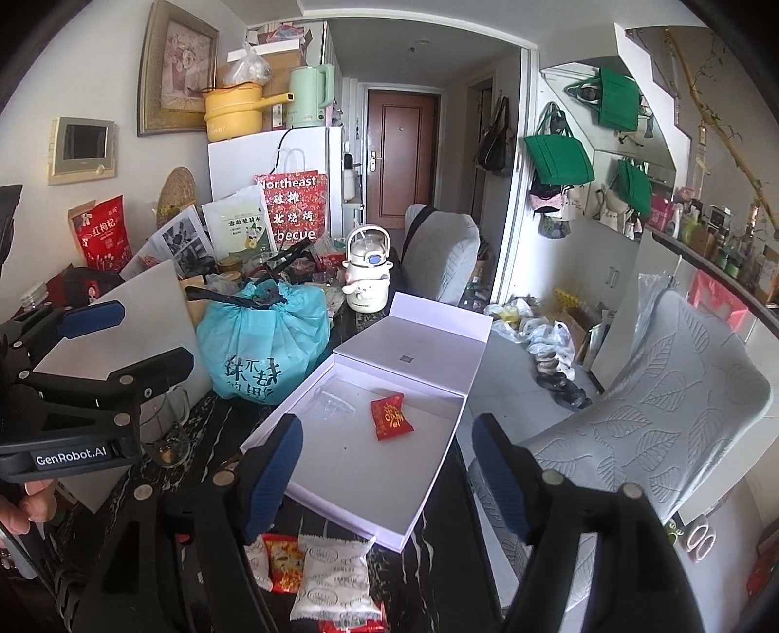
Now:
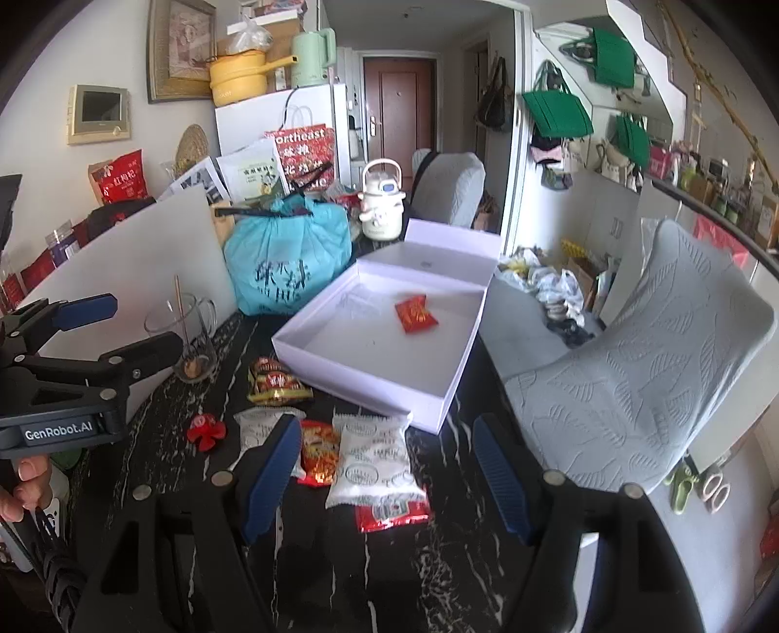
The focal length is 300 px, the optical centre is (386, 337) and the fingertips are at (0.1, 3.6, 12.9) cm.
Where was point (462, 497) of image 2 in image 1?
[418, 613]
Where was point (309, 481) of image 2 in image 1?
[276, 590]
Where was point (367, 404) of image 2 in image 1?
[333, 519]
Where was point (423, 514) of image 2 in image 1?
[380, 626]
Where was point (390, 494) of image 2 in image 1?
[349, 611]
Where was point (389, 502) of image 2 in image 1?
[348, 618]
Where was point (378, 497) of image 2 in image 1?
[337, 613]
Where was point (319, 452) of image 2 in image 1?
[285, 567]
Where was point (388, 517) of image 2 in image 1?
[347, 626]
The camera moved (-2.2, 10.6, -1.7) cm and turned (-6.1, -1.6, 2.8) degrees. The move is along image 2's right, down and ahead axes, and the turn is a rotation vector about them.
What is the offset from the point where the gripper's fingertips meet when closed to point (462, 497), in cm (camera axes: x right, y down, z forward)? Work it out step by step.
Match in image 1: (418, 613)
Lens distortion: too large to triangulate
Depth by eye: about 26.1 cm
Right of the camera: about 7.6 cm
Down from the camera: about 16.0 cm
From the fingertips = (right, down, depth) - fingertips = (7.6, 16.0, 26.1) - (0.1, 3.6, 12.9) = (7.5, 12.4, 13.2) cm
Would the fingertips close on that exact spot? no
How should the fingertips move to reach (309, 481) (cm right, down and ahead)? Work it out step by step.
Match in image 1: (276, 590)
Lens distortion: too large to triangulate
Depth by eye: about 26.4 cm
Right of the camera: about -7.5 cm
Down from the camera: about 14.2 cm
From the fingertips = (right, down, depth) - fingertips = (-7.5, 14.2, 26.4) - (0.1, 3.6, 12.9) = (-7.6, 10.6, 13.5) cm
Would the fingertips close on that exact spot? no
